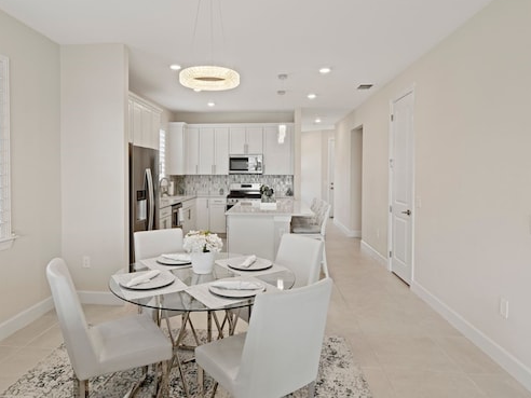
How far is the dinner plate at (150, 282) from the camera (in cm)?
205.9
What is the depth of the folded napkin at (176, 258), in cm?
258.4
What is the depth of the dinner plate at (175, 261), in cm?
250.4
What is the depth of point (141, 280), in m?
2.091
